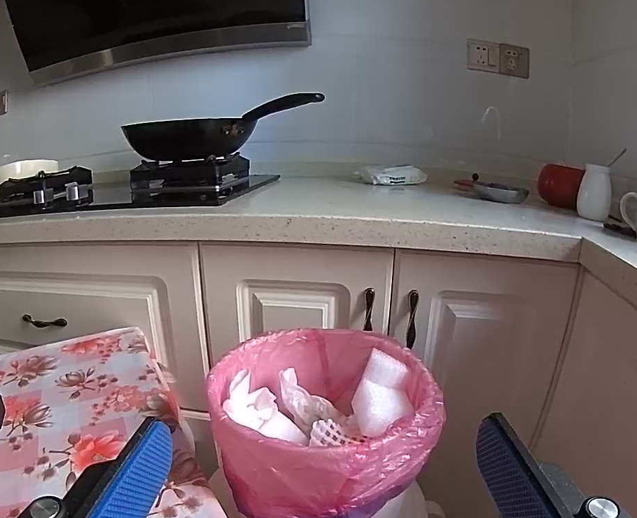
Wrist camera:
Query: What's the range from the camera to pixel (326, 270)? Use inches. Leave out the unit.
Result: 24.4
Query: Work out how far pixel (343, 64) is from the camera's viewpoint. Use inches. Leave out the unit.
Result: 41.5
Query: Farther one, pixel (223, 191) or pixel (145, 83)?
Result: pixel (145, 83)
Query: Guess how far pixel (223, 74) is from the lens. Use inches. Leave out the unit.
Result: 43.2
